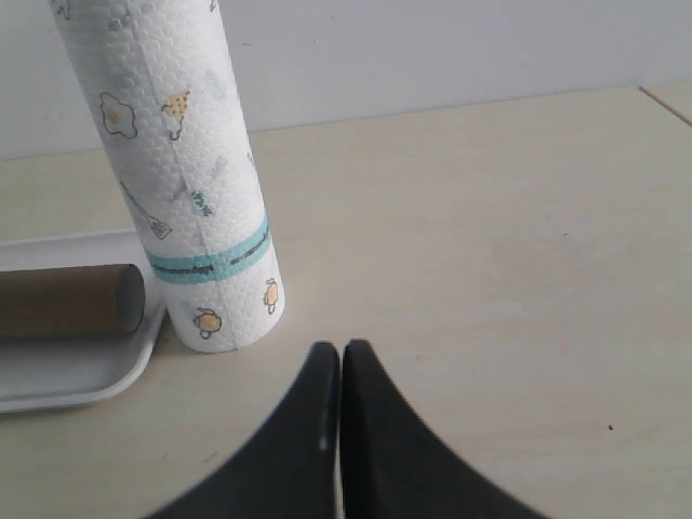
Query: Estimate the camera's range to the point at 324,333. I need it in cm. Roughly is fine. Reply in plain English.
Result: That's 38 cm.
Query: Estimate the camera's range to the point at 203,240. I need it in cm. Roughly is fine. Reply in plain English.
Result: That's 32 cm.
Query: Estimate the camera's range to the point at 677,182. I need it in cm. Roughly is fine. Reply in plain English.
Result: That's 48 cm.
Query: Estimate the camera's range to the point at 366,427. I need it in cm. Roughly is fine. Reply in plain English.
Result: That's 8 cm.
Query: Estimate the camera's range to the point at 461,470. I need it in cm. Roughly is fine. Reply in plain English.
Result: That's 7 cm.
